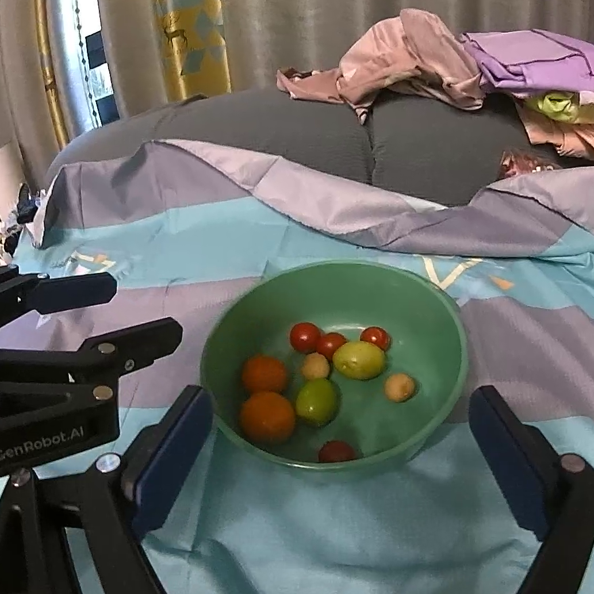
(1) camera frame: the location of the green bowl @ <426, 321> relative to the green fruit @ <317, 402>, as left/right, up/down, forward/back distances? Answer in cm. Positive means left and up and forward.
Solution: [-9.5, 6.2, 3.4]
(2) Is the yellow-green fruit @ <357, 360> under 8 centimetres wide? True or false?
Solution: true
(3) Express, in the camera's frame, the shift needed to bring the yellow-green fruit @ <357, 360> to the location of the green fruit @ <317, 402>: left/right, up/down, forward/back. Answer in cm. Positive means left and up and forward.
Solution: [3.3, -2.9, -3.2]
